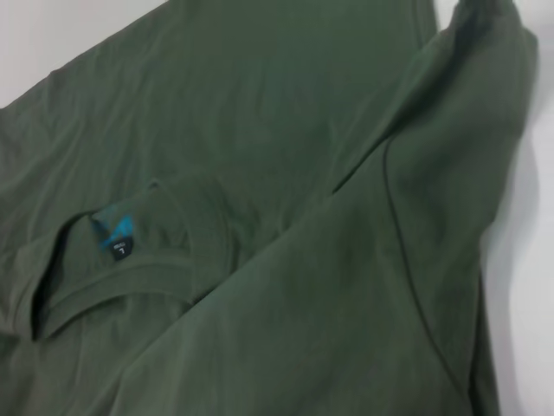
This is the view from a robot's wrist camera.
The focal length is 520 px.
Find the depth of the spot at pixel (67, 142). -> 48.5 centimeters
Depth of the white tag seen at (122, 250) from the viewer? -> 37.0 centimeters
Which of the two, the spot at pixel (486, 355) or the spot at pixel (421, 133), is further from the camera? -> the spot at pixel (421, 133)
